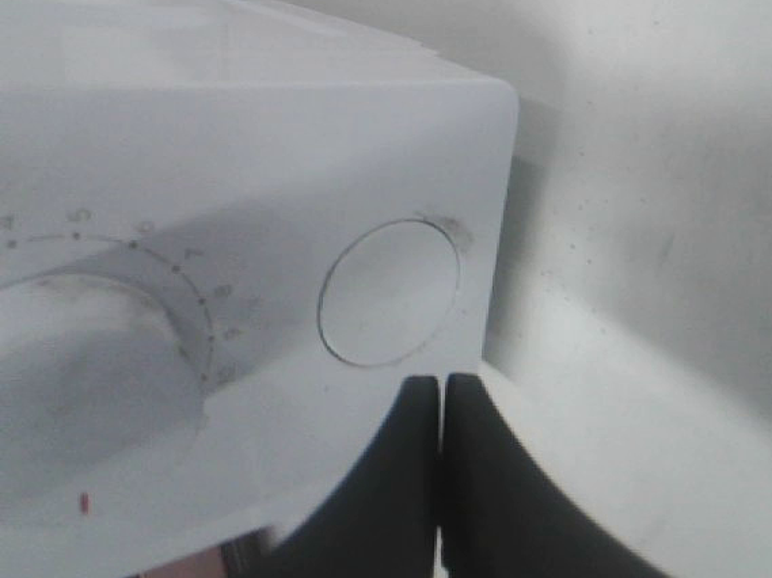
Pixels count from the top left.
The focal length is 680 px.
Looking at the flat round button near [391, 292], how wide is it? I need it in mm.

around 35 millimeters

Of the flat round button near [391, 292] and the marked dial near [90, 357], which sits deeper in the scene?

the flat round button

